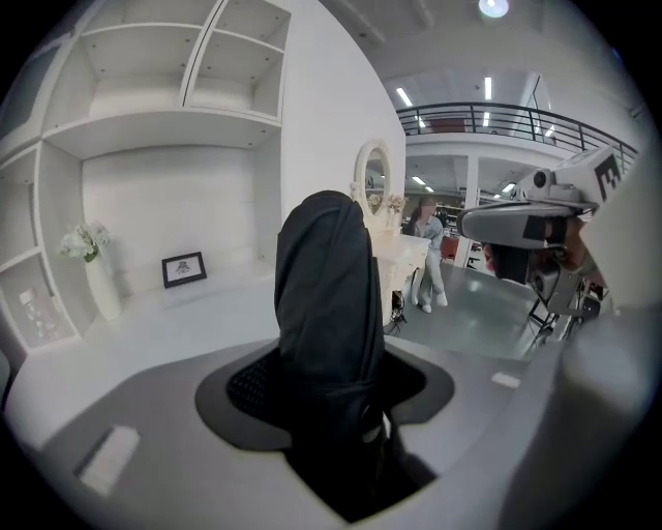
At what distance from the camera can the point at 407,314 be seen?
60.46 inches

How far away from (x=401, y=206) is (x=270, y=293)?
1.450m

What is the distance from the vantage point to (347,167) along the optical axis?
3.218ft

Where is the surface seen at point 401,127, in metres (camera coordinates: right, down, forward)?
(0.950, -1.707, 1.504)

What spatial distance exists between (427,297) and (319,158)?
1716 mm

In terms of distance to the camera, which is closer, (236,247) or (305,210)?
(305,210)

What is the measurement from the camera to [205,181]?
1.498 ft

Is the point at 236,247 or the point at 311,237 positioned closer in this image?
the point at 311,237

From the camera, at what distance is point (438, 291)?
1.322 metres

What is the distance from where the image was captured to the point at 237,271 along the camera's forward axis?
21.53 inches

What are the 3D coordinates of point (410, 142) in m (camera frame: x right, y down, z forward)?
(2.009, -2.899, 2.960)

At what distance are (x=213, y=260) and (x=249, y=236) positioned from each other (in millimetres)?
184

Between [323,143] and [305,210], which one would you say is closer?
[305,210]

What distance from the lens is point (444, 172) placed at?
414.1 centimetres

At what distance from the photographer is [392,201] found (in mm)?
1347

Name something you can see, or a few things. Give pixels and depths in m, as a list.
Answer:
- umbrella (326, 310): 0.080 m

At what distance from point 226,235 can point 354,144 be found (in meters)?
1.049

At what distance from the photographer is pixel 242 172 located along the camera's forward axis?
1.792 feet
